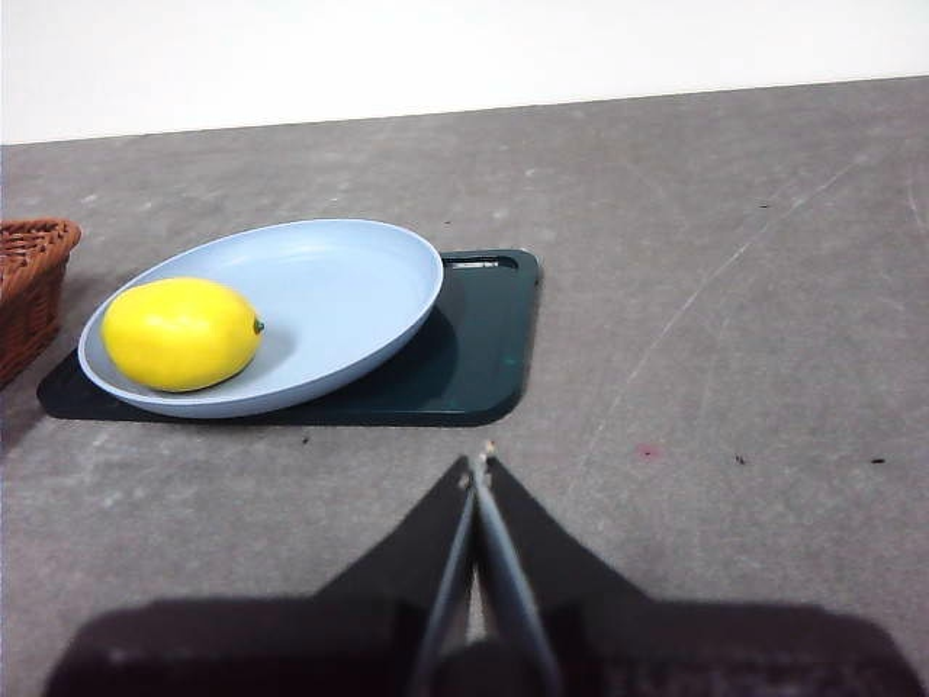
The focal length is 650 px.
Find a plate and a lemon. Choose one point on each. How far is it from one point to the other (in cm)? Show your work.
Plate: pixel (343, 291), depth ≈ 40.7 cm
Lemon: pixel (179, 334), depth ≈ 31.1 cm
Difference across the image ≈ 6.4 cm
Depth difference = 40.7 − 31.1 = 9.6 cm
Straight-line distance = √(difference across the image² + depth difference²) = √(6.4² + 9.6²) = 11.5 cm
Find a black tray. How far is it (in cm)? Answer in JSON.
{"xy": [459, 373], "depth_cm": 33.6}
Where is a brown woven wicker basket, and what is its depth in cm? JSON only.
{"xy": [39, 238], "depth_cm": 41.6}
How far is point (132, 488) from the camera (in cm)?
30.2
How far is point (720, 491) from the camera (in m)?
0.263
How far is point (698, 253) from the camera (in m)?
0.417
